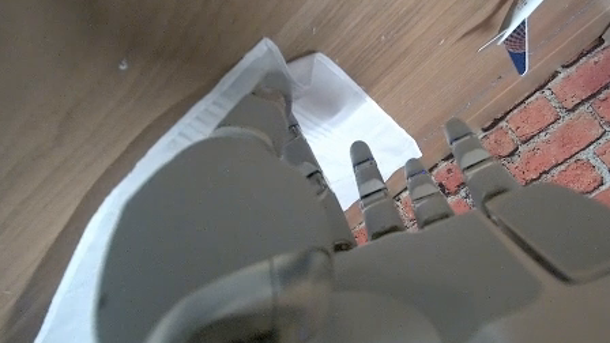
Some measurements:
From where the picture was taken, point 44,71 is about 0.092 meters away.
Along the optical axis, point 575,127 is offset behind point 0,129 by 0.440 meters.
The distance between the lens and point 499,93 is 0.426 meters.
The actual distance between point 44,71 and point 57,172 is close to 0.045 meters.
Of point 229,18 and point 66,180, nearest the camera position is point 229,18.
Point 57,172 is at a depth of 0.124 meters.
